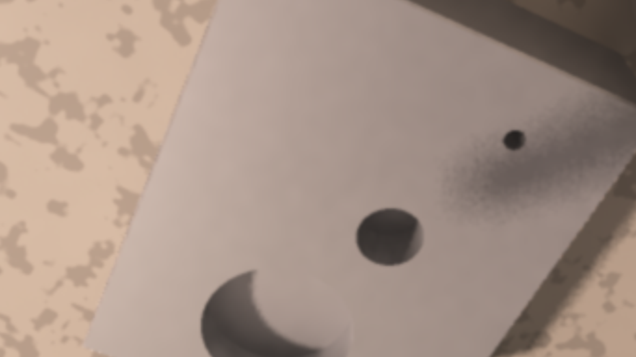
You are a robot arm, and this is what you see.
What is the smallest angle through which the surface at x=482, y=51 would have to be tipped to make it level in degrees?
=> 1
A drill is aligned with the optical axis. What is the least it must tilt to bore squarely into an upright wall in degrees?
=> 61
